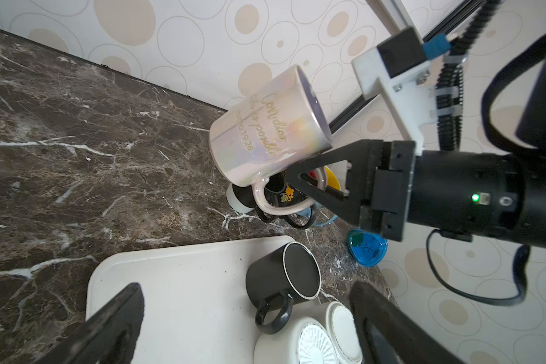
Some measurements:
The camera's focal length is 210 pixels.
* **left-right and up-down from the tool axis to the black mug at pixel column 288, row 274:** 6 centimeters right / 16 centimeters down
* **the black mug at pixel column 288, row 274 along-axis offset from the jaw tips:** 15 centimeters
